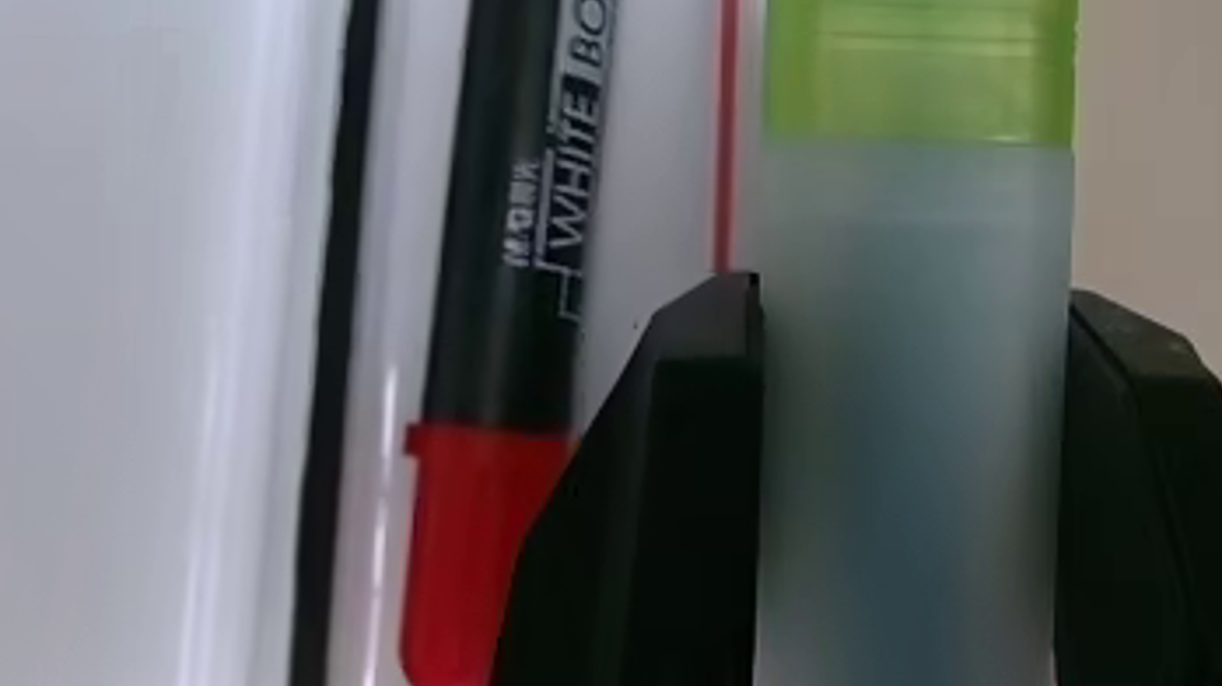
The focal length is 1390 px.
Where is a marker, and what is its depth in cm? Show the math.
Position in the image: (491, 446)
Edge pixels: (451, 195), (590, 213)
Size in pixels = √((590 − 451)² + (213 − 195)²) = 140 px
Real size ≈ 1.7 cm
Distance = focal length × real size / size in pixels = 1390 × 1.7 / 140 = 16.9 cm
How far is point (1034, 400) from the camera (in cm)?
10.9
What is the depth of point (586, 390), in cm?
16.8
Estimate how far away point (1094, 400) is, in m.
0.104
